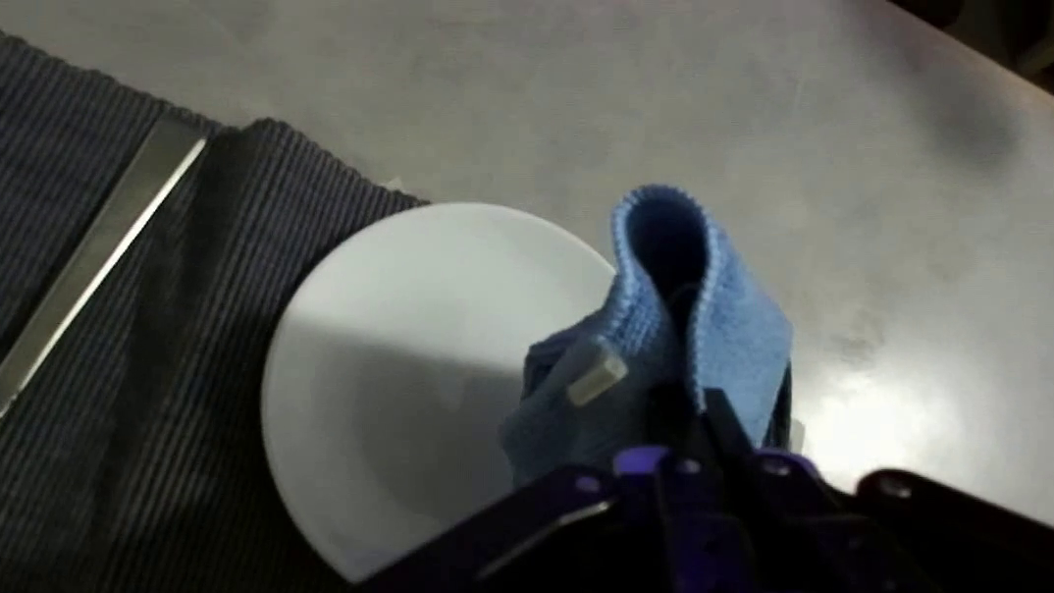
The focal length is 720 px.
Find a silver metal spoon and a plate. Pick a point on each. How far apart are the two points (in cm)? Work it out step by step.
Silver metal spoon: at (171, 148), depth ≈ 24.2 cm
Plate: at (459, 281), depth ≈ 25.6 cm
Gap in the image plane ≈ 10.4 cm
Depth gap = 25.6 - 24.2 = 1.4 cm
Total distance = sqrt(gap in the image plane^2 + depth gap^2) = sqrt(10.4^2 + 1.4^2) = 10.5 cm
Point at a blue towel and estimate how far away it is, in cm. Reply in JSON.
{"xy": [686, 325], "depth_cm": 16.3}
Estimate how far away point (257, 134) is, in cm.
24.2
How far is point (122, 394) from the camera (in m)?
0.222
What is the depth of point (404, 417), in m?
0.242
